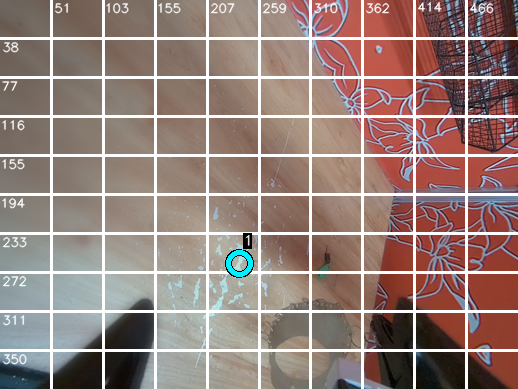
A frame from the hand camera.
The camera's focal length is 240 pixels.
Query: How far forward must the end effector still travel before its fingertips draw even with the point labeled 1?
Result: Roughly 10.0 inches.
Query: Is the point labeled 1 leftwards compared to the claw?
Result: Yes.
